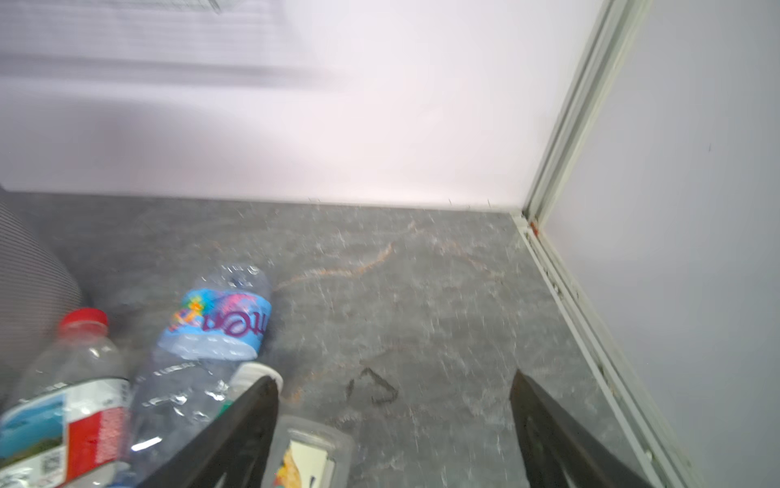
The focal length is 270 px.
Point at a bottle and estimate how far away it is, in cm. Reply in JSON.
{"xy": [212, 336], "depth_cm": 25.1}
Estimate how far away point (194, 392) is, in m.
0.229
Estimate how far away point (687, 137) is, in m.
0.273
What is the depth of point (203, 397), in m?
0.228
